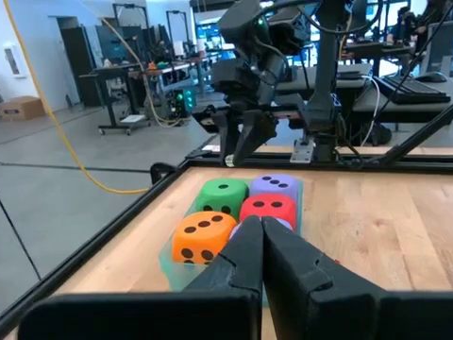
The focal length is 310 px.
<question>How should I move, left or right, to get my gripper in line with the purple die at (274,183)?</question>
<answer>Right</answer>
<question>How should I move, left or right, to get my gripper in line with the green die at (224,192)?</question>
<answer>Left</answer>
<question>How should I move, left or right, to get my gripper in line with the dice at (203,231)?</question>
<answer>Left</answer>
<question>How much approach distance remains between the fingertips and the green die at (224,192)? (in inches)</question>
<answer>Around 14.9 inches</answer>
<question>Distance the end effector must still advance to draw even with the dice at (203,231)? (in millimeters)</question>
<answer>Around 264 millimeters</answer>
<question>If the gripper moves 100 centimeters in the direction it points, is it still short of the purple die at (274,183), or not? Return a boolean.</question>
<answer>False</answer>
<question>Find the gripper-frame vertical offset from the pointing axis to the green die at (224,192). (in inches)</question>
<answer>Down: 6.0 inches</answer>
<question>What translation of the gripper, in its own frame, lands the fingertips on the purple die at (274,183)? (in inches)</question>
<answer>Right: 2.5 inches, then down: 5.7 inches, then forward: 15.9 inches</answer>
